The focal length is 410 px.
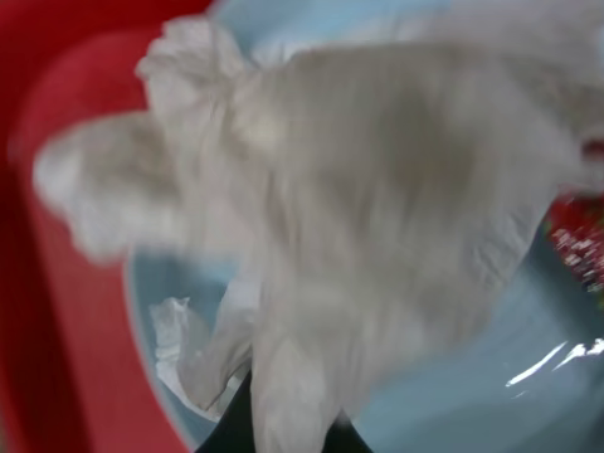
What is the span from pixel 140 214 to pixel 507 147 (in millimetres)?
111

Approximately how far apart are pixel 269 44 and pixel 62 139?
65 millimetres

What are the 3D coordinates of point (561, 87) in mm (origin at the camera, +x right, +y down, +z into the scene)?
(81, -43, 128)

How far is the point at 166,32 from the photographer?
11.5 centimetres

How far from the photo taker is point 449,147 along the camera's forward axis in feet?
0.416

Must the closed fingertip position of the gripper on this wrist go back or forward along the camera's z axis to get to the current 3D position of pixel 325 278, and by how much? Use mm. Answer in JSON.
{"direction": "forward", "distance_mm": 21}

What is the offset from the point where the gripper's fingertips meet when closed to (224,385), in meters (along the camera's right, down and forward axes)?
(-0.016, 0.006, 0.007)

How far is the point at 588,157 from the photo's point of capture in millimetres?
127

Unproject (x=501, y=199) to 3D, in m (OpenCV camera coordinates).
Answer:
(0.061, -0.008, 0.126)

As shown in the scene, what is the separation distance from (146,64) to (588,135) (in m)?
0.134

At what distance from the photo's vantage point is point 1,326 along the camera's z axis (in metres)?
0.111

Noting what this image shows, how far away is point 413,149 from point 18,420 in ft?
0.456

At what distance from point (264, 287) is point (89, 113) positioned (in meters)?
0.069

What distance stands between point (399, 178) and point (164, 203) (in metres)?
0.069

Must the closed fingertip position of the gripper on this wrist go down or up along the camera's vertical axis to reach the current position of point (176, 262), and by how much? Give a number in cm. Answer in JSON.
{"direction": "up", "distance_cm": 2.4}

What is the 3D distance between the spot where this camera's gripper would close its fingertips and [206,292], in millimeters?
37

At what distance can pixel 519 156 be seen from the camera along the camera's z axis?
0.416 ft

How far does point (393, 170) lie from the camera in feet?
0.406

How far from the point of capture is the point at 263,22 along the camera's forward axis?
0.117m

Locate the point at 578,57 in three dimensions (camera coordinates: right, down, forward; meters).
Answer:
(0.087, -0.053, 0.130)

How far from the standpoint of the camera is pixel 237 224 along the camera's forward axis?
0.377 feet

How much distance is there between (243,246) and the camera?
11.5 cm
